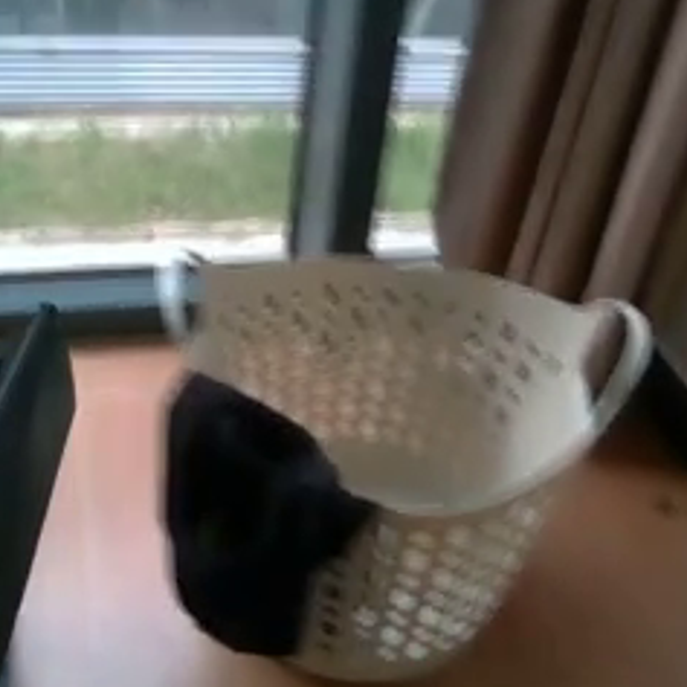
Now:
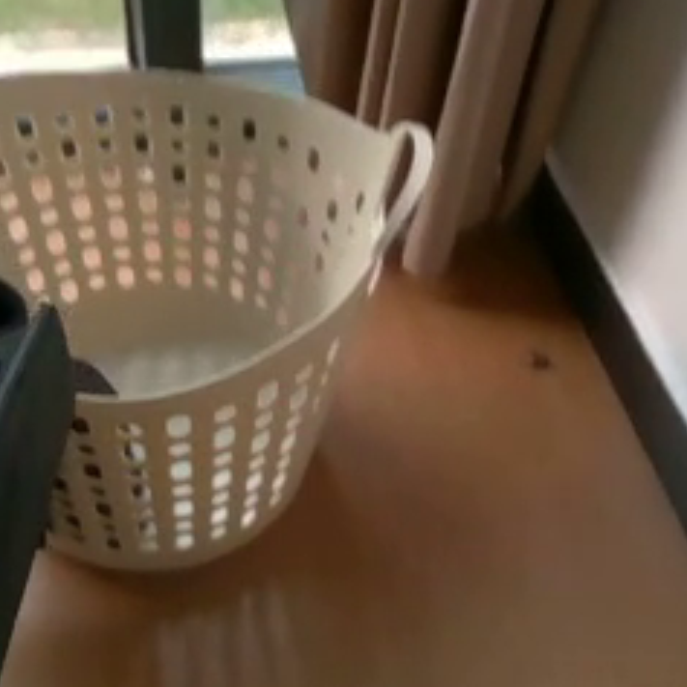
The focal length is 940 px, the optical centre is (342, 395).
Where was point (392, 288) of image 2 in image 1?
hidden
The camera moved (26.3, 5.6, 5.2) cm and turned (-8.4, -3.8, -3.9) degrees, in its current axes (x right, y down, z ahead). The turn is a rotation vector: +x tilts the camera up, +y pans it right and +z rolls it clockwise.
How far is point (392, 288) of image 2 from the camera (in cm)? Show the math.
Same point in image 1: hidden, so can't triangulate
Depth ≈ 116.5 cm
